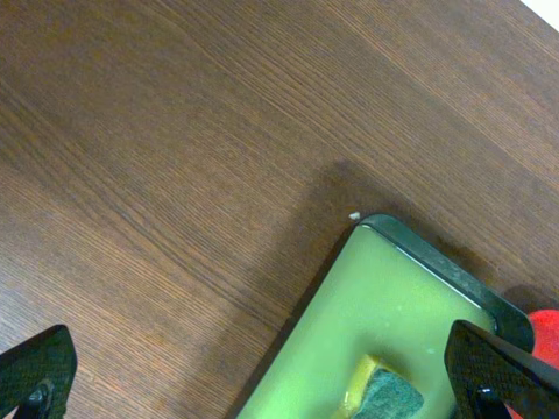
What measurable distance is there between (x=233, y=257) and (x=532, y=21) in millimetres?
396

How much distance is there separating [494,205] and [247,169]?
245 millimetres

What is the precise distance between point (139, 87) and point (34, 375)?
28.4 centimetres

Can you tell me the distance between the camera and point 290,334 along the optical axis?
0.32 metres

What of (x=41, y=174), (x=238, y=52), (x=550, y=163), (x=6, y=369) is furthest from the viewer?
(x=550, y=163)

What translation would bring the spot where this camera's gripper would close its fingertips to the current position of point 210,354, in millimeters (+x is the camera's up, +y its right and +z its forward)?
(-86, -52, 214)

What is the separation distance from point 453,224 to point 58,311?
35.4 cm

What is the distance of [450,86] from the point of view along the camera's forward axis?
0.38 metres

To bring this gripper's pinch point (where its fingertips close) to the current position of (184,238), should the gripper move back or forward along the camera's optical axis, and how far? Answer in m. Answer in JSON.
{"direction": "forward", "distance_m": 0.217}

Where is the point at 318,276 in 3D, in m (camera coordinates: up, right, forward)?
(-0.059, 0.034, 0.334)

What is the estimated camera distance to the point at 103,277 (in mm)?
296

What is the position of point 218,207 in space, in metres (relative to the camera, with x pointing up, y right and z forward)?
(0.002, -0.052, 0.320)

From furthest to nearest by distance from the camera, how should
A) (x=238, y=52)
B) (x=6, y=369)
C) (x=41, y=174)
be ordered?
(x=238, y=52), (x=41, y=174), (x=6, y=369)

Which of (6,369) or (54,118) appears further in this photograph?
(54,118)

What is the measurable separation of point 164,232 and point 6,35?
206 mm

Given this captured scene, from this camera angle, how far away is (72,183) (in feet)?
0.97

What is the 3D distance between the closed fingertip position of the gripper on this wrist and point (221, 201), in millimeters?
234

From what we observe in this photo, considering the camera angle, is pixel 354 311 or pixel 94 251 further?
pixel 354 311

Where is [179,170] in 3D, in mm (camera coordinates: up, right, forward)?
(33, -84, 316)

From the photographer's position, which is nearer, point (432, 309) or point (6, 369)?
point (6, 369)

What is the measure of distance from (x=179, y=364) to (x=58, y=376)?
236 mm

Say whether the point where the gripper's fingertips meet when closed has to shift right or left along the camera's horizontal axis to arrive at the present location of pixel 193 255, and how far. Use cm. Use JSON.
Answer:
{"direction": "left", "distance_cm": 6.6}

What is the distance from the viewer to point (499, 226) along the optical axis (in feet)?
1.23

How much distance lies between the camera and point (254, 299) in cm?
32.0

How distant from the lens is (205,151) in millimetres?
322

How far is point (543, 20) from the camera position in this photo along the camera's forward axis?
40.7 centimetres

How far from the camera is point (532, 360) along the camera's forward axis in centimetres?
7.3
